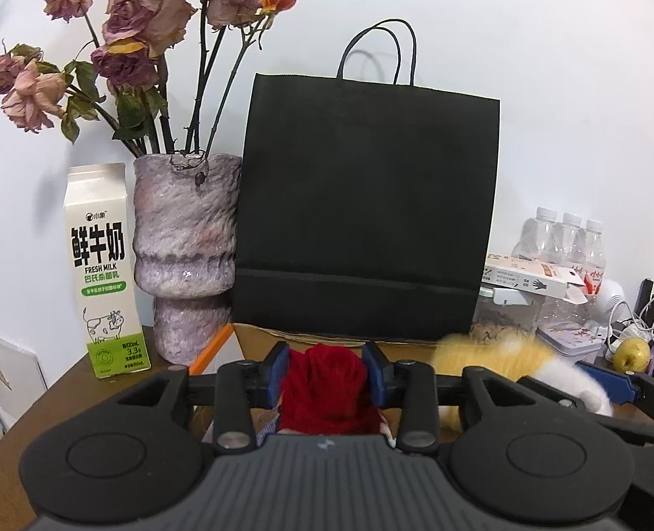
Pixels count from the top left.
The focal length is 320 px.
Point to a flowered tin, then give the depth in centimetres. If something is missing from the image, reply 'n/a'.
n/a

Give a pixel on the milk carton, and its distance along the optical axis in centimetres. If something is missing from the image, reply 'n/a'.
<102, 273>, 26.0 centimeters

